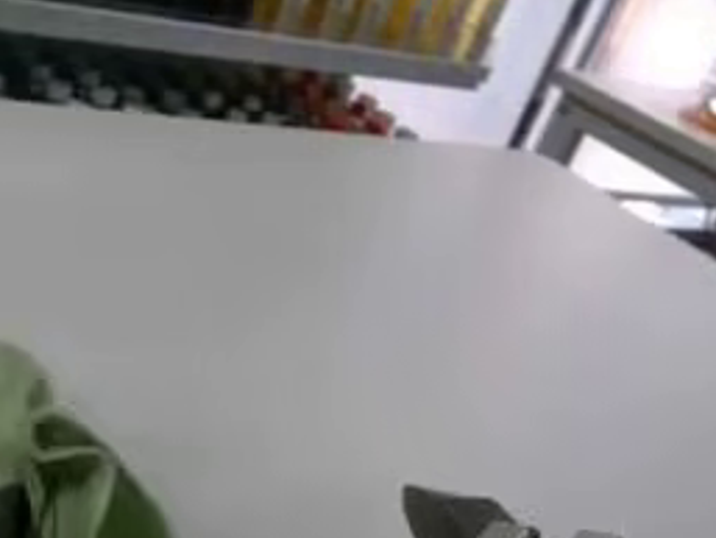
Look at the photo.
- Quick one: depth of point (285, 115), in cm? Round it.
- 143 cm.
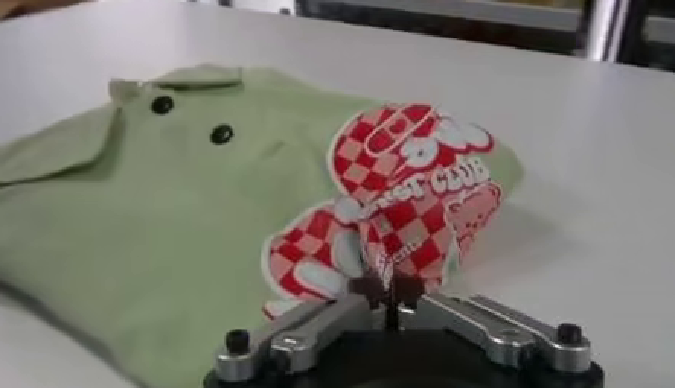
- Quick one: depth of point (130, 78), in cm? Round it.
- 55 cm.
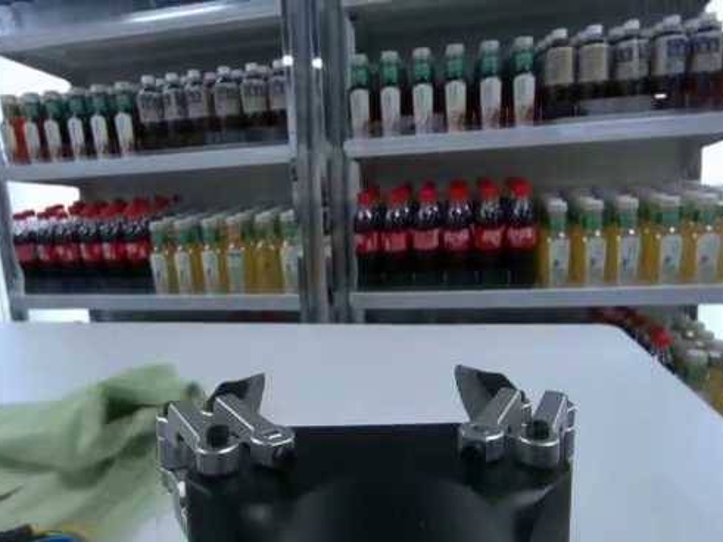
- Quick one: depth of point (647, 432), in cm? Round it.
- 43 cm.
